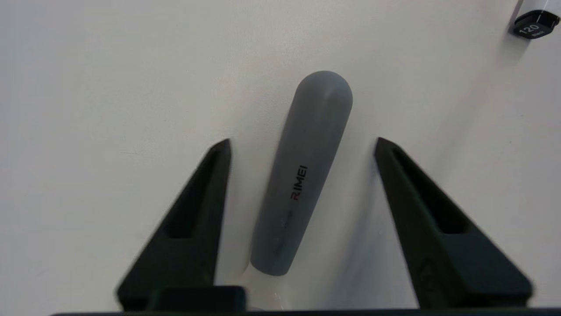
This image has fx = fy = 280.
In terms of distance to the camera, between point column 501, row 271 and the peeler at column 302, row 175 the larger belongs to the peeler at column 302, row 175.
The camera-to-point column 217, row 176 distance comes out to 99 mm.
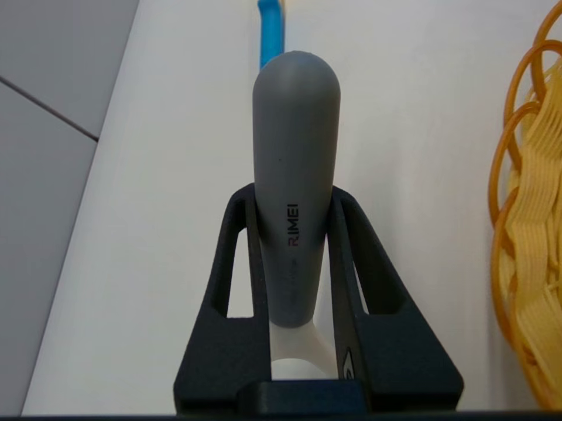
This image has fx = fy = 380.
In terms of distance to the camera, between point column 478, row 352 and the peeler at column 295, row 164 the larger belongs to point column 478, row 352.
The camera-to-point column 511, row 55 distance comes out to 204 mm.
